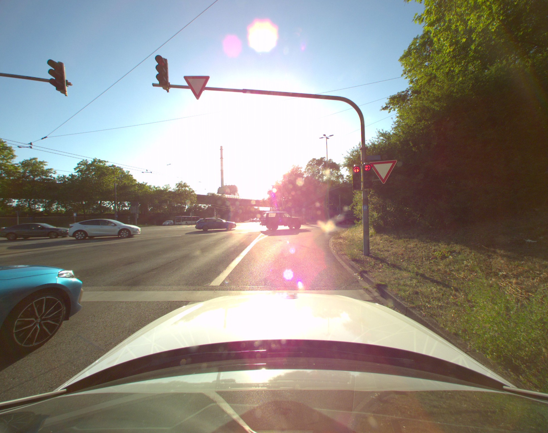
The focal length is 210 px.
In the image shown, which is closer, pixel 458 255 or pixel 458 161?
pixel 458 255

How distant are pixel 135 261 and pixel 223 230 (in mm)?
15973

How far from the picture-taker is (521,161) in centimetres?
621

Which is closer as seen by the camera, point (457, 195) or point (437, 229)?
point (457, 195)

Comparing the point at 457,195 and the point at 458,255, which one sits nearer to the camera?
the point at 458,255

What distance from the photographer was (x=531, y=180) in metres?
5.78

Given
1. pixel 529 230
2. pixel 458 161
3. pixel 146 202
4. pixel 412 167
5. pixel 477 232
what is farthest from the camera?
pixel 146 202

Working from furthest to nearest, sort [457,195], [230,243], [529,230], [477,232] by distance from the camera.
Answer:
1. [230,243]
2. [457,195]
3. [477,232]
4. [529,230]

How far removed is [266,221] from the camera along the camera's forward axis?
2161 cm

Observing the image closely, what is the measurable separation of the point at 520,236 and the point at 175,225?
80437 mm

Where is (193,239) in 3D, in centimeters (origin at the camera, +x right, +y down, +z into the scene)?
(-605, 167, 1465)

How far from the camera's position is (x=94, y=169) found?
175ft

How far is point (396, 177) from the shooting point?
28.3 feet

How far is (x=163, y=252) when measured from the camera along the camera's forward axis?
9.18 meters

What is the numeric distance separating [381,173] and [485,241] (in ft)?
10.3

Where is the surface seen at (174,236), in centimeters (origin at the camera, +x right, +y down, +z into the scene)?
(-860, 175, 1699)

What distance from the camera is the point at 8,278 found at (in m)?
2.24

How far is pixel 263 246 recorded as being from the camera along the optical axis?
10.1 metres

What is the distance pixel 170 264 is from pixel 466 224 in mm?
9594

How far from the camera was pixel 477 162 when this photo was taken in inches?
261

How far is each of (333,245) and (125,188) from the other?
65740 mm

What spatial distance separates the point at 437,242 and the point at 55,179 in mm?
87137

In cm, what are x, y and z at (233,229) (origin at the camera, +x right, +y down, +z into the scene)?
(-536, 167, 2473)
